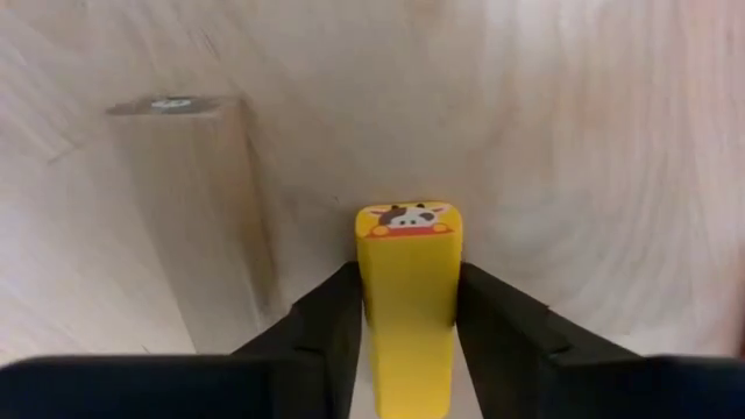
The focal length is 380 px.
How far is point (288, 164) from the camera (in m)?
0.091
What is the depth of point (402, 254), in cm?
8.5
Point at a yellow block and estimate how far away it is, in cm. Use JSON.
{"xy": [410, 233], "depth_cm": 8.3}
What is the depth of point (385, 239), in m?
0.083
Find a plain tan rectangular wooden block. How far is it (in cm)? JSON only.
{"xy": [182, 140], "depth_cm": 8.7}
